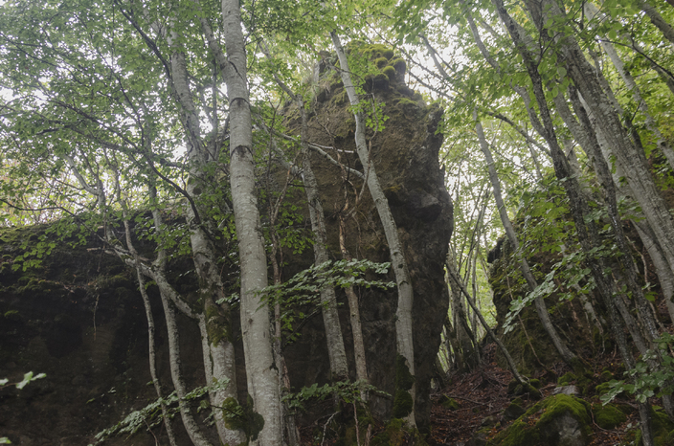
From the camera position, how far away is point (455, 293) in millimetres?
14960

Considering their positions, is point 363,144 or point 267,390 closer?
point 267,390

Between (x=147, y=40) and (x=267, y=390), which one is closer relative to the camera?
(x=267, y=390)

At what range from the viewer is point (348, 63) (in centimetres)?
892

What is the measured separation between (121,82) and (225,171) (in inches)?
76.5

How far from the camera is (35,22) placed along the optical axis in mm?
6173

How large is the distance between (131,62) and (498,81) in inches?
211

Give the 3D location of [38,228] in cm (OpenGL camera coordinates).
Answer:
(-664, -14, -832)

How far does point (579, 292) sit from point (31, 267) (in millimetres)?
9588

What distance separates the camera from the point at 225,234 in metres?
6.24

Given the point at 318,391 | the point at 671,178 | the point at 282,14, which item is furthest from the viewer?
the point at 282,14

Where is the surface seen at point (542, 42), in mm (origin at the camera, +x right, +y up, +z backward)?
(2327, 2033, -4343)

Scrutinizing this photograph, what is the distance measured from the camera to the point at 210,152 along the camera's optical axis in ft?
20.9

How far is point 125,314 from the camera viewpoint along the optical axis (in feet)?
25.7

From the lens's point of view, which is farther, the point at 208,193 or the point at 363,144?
the point at 363,144

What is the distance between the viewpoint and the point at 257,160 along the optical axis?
23.7 ft

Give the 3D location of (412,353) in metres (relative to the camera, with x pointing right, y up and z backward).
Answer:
(1.36, -2.38, -6.64)

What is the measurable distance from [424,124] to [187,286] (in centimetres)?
744

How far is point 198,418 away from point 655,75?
13.6 metres

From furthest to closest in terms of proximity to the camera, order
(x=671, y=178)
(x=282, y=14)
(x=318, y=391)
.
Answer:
1. (x=282, y=14)
2. (x=671, y=178)
3. (x=318, y=391)

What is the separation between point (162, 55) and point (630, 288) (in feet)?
23.2

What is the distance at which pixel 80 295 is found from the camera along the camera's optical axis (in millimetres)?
7693

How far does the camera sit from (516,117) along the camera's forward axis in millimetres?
8559
